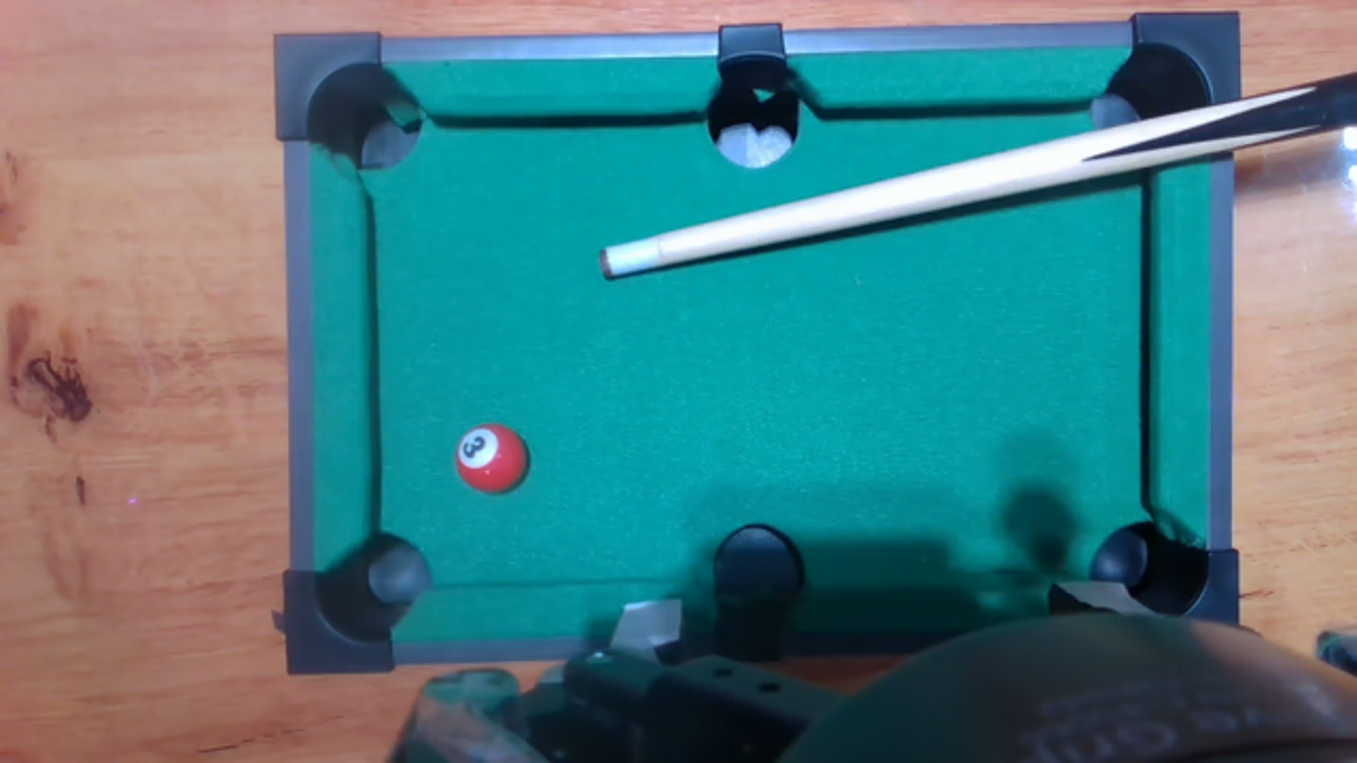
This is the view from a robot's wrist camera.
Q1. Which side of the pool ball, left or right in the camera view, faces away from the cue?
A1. left

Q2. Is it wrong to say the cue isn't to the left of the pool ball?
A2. no

